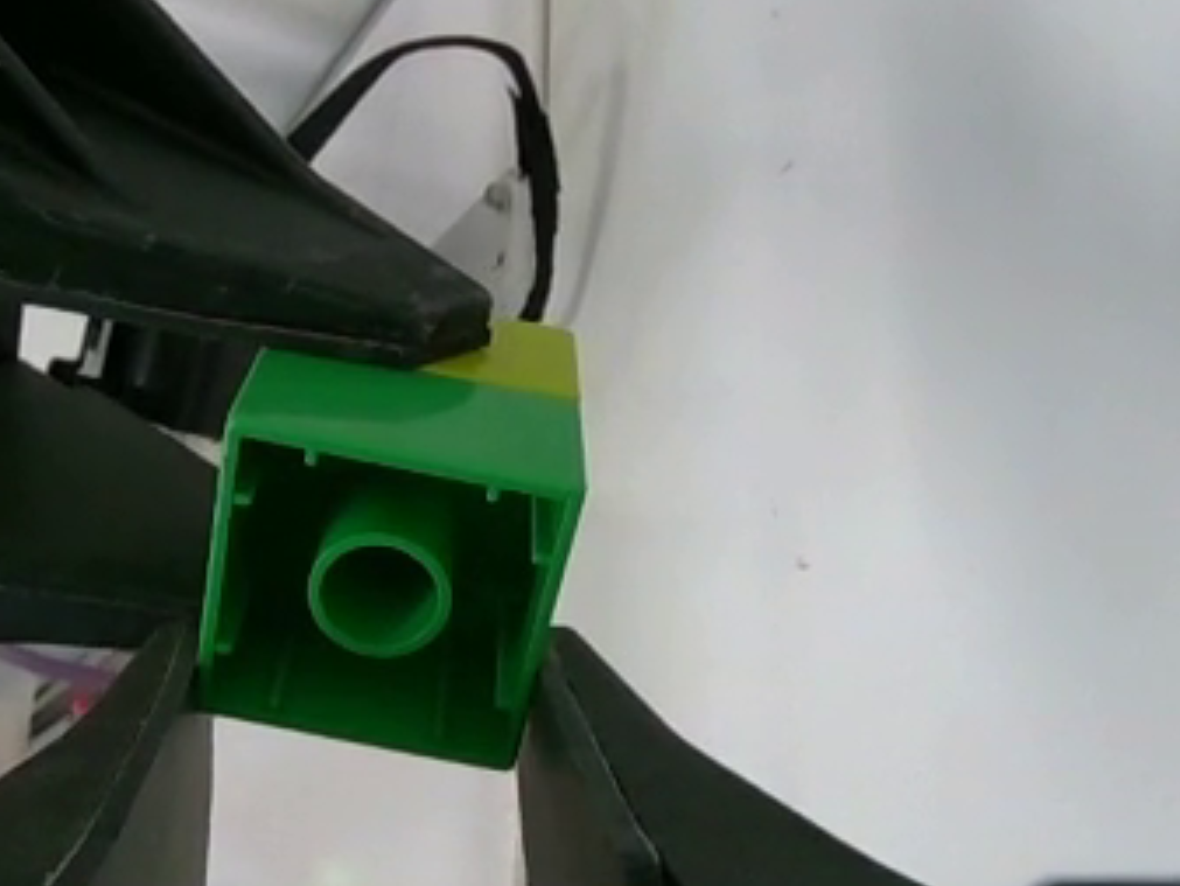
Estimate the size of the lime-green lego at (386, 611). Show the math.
Physical size ≈ 3.6 cm
Edges: (369, 743), (417, 371)
Size in pixels = sqrt((417 - 369)^2 + (743 - 371)^2) = 375 px
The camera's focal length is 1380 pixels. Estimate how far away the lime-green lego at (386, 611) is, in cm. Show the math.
Distance = focal length * physical size / size in pixels = 1380 * 3.6 / 375 = 13.2 cm
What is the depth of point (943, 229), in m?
0.350
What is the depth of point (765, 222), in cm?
42.3
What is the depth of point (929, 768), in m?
0.315
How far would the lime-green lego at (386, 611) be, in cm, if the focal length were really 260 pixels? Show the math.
Distance = focal length * physical size / size in pixels = 260 * 3.6 / 375 = 2.5 cm
